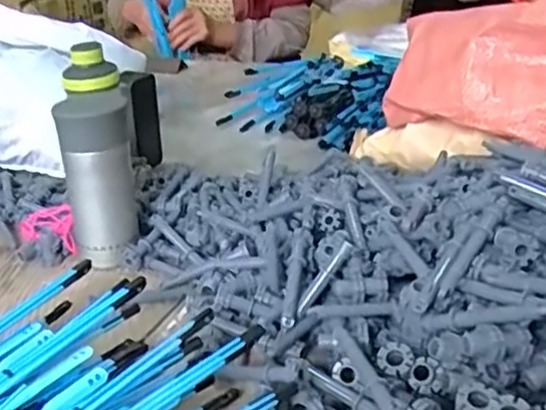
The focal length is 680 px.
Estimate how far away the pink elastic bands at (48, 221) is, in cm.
76.2
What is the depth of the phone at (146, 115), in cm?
91.0
